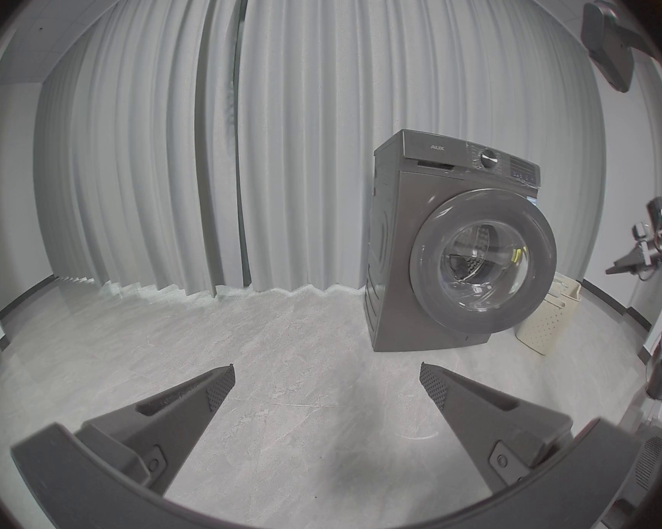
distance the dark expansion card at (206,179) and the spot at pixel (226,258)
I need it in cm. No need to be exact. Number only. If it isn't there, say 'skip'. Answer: skip
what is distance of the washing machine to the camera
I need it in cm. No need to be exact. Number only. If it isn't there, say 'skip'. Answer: 64
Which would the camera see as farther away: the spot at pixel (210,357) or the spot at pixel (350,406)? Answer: spot at pixel (210,357)
